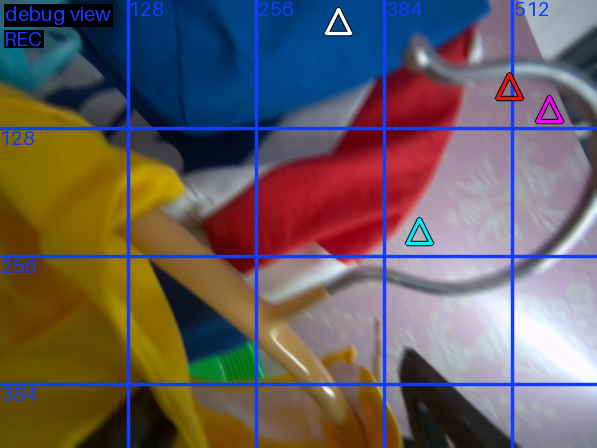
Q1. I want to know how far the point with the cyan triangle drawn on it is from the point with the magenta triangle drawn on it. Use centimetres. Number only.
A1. 33.9

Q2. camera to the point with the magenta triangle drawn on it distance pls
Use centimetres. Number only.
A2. 52.0

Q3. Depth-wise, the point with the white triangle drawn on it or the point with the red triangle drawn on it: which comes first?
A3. point with the white triangle drawn on it

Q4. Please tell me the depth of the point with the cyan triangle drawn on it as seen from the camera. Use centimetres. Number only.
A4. 58.4

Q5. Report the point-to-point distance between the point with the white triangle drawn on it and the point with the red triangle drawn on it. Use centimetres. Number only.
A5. 60.3

